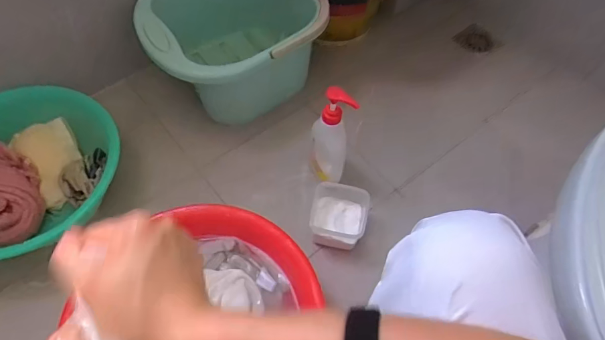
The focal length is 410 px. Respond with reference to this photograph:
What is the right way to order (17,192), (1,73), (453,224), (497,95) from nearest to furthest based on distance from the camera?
(453,224), (17,192), (1,73), (497,95)

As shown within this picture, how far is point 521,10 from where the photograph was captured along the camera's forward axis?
1.055m

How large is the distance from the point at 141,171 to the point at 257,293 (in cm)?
38.1

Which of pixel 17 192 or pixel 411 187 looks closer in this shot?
pixel 17 192

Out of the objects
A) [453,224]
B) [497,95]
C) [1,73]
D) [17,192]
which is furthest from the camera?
[497,95]

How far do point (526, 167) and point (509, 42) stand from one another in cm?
42.9

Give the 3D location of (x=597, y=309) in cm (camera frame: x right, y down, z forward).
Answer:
(26.6, 12.6, 37.4)

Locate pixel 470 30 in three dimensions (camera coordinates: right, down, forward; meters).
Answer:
(0.446, -0.370, 1.096)

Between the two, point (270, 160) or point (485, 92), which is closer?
point (270, 160)

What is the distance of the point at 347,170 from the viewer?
3.119 ft

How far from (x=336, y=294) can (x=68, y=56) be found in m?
0.796

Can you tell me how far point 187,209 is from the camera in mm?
678

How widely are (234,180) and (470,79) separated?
66.6 centimetres

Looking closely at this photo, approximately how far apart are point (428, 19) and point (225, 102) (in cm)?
62.9

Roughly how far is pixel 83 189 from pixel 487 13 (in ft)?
3.399

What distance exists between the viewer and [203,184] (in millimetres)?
869

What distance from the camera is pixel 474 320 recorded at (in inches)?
11.25

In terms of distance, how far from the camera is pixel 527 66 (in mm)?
1071

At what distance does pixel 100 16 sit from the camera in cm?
95.2

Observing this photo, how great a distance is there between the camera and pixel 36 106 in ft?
2.770

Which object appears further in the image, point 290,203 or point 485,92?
point 485,92

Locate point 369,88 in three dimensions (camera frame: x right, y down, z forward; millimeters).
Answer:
(170, -207, 1055)

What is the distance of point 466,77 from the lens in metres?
1.078
